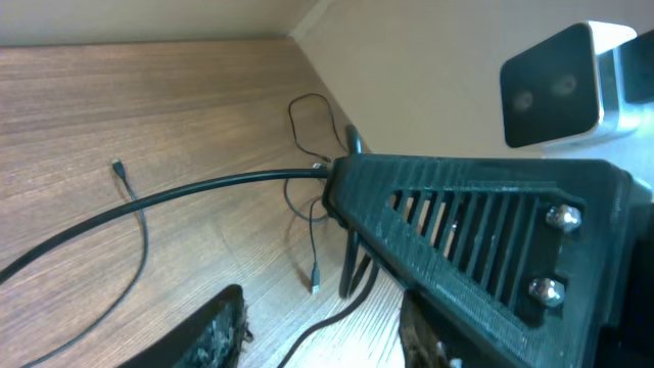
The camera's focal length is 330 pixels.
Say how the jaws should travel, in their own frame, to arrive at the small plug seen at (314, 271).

left: 22 mm, down: 284 mm and forward: 343 mm

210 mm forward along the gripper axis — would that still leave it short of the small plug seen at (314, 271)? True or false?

true

